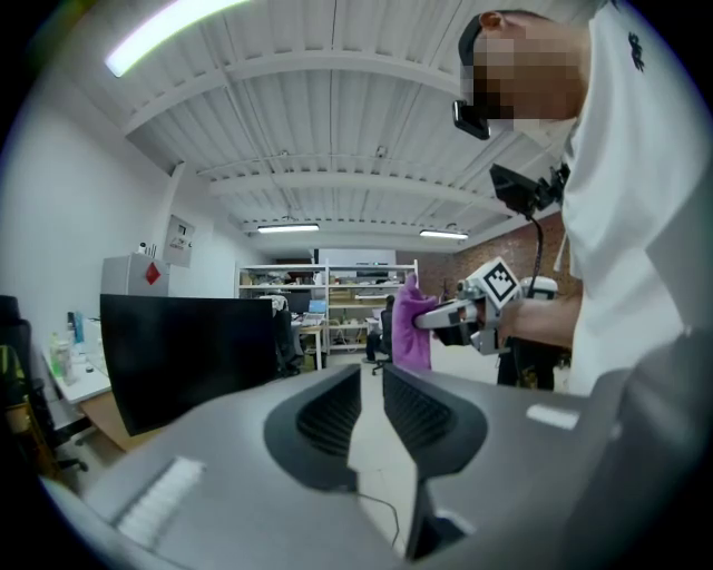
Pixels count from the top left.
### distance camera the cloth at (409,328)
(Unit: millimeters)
262 mm.

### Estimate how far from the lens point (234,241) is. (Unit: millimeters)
2795 mm.

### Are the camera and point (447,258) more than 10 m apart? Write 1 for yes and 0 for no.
0

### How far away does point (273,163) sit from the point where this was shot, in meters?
1.655 m.

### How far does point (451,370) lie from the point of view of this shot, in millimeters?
2118 mm.

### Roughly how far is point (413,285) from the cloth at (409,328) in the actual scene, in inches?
2.8 in.

